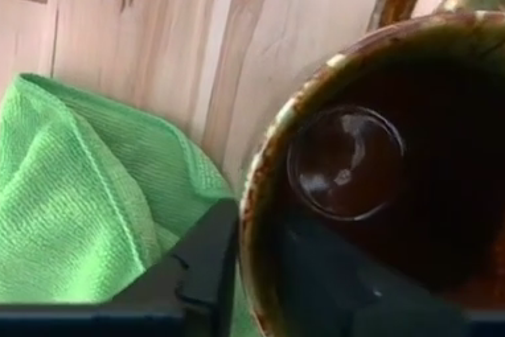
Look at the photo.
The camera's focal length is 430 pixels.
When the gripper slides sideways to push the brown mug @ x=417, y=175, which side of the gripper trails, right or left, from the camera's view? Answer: left
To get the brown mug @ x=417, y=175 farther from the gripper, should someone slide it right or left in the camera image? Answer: right
